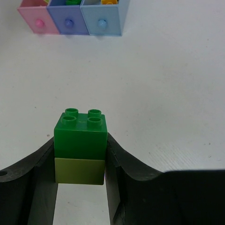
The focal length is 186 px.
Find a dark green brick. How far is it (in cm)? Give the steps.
Position in the image: (81, 136)
Endpoints: (54, 132), (107, 135)
Apparent size = √((107 − 54)² + (135 − 132)²) = 53 px
True size ≈ 3.1 cm
Depth = focal length × true size ÷ apparent size = 186 × 3.1 ÷ 53 = 10.9 cm
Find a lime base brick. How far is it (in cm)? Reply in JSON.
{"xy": [79, 171], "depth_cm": 11.7}
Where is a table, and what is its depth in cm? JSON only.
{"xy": [163, 84], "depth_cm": 33.0}
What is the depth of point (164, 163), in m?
0.285
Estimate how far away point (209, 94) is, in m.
0.304
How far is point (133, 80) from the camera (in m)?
0.348
